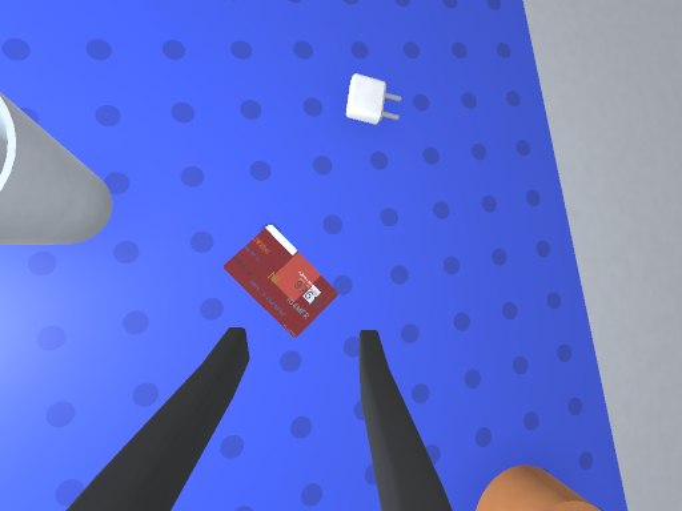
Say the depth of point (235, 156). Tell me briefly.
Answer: Looks like 253mm.
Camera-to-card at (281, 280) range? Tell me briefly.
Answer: About 252mm from the camera.
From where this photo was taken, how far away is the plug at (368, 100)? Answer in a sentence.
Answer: It's about 266mm away.
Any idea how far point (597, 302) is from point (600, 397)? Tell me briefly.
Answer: About 1229mm, straight-line.
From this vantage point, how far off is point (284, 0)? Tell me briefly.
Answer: 274mm.
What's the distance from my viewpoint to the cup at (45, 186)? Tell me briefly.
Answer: About 153mm from the camera.
